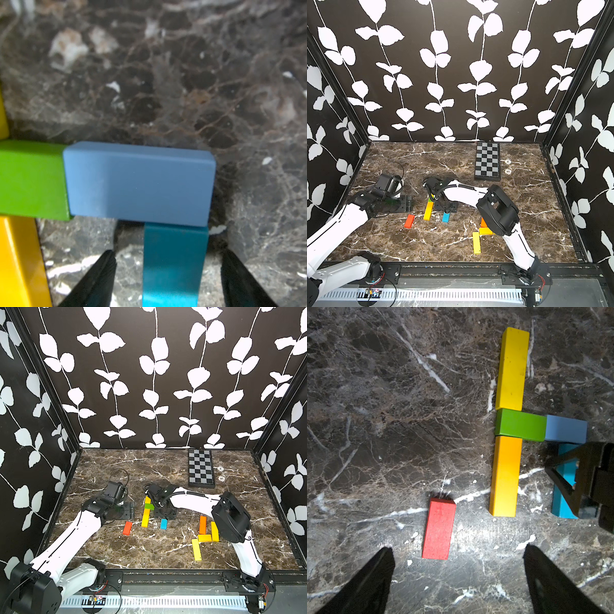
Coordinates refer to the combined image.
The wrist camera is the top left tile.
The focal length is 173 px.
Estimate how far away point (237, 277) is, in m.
0.074
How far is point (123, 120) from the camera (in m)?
0.078
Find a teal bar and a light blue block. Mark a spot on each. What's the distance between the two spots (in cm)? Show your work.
Teal bar: pixel (173, 266), depth ~ 8.4 cm
Light blue block: pixel (138, 182), depth ~ 7.1 cm
Gap across the image ~ 4.3 cm
Depth gap = 8.4 - 7.1 = 1.3 cm
Distance = sqrt(gap across the image**2 + depth gap**2) = sqrt(4.3**2 + 1.3**2) = 4.5 cm
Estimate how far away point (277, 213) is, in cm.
8.8
